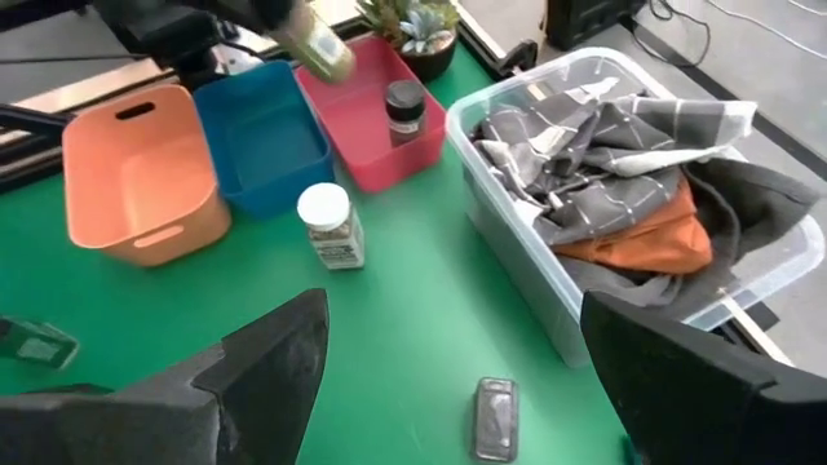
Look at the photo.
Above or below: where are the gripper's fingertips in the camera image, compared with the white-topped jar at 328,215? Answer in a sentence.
In the camera image, the gripper's fingertips are below the white-topped jar at 328,215.
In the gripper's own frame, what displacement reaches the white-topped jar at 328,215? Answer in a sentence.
In the tool frame, the offset from the fingertips to the white-topped jar at 328,215 is 9.1 cm left, 5.9 cm down and 26.0 cm forward.
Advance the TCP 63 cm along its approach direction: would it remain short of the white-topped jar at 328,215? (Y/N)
N.
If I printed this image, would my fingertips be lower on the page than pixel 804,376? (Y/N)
N.
